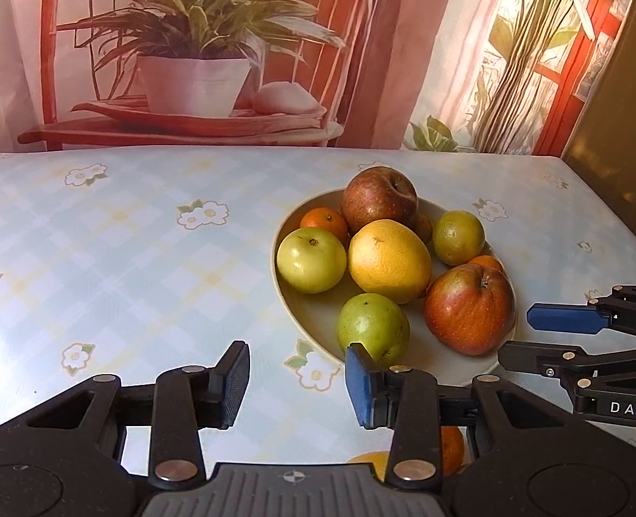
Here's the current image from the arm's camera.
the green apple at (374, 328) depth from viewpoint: 23.4 centimeters
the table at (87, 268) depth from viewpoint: 27.3 centimeters
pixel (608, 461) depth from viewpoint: 5.3 centimeters
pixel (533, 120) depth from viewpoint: 63.1 centimeters
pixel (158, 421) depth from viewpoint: 7.3 centimeters
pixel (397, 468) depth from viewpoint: 6.2 centimeters
